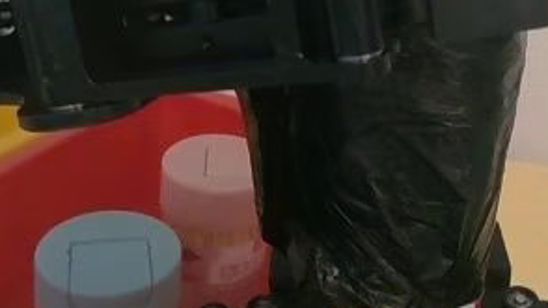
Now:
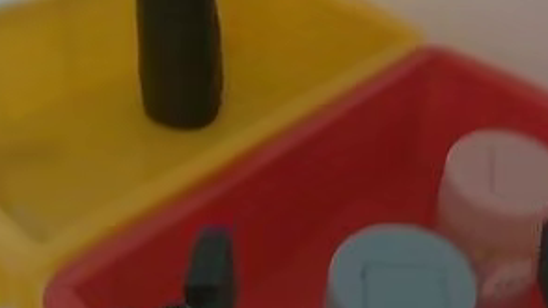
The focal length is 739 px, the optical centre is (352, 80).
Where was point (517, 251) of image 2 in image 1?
[236, 231]
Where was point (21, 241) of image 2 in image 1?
out of view
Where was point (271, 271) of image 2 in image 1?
[4, 302]
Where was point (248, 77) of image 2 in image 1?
out of view
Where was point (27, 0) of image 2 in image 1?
out of view
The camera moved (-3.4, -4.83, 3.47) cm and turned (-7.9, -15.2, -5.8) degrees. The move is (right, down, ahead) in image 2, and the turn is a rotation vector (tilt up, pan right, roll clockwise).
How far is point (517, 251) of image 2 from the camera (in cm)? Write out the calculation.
In image 1: (236, 231)
Lens distortion: small
Without the rotation = (236, 231) rotated by (7.9, 15.2, 5.8) degrees = (424, 124)
Parallax in y = 124 - 251 = -127 px
Pixels from centre = 124 - 80 = 44 px
Depth = (focal length × move down - pixels from centre × move ahead) / parallax = (739 × (-4.83) - 44 × 3.47) / (-127) = (-3569.37 - 152.68) / (-127) = -3722.05 / (-127) = 29.3 cm
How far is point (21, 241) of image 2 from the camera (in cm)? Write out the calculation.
In image 1: out of view, so can't triangulate
Depth ≈ 25.8 cm
